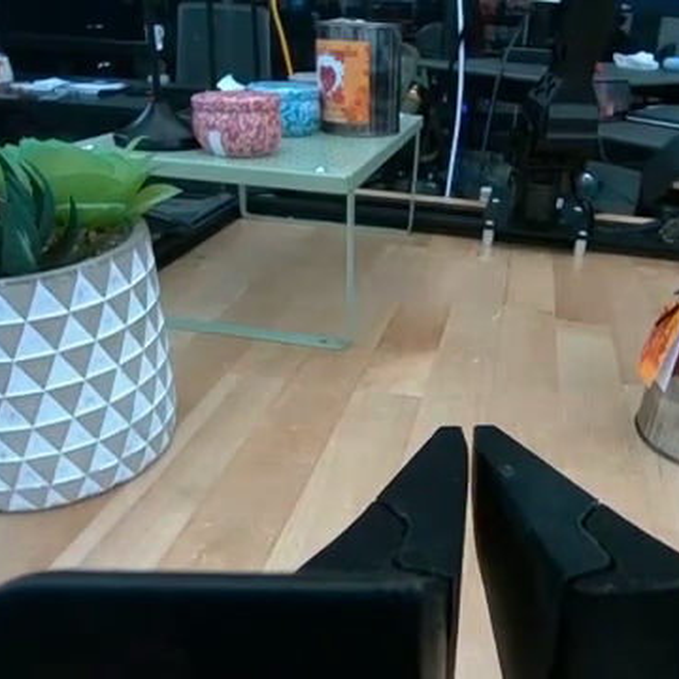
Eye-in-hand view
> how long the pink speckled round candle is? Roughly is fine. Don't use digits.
Six centimetres.
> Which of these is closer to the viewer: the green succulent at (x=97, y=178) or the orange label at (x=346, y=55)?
The green succulent.
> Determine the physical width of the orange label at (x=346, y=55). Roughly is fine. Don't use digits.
Five centimetres.
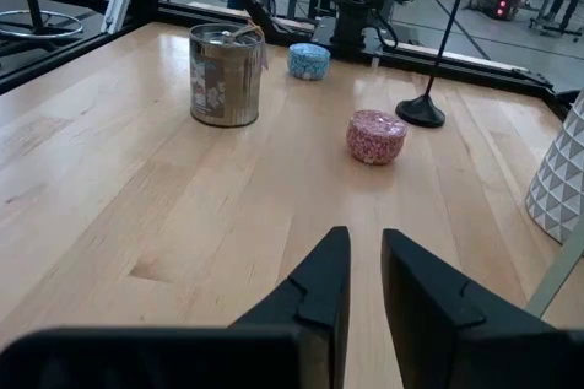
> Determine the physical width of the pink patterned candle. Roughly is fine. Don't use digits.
Six centimetres.
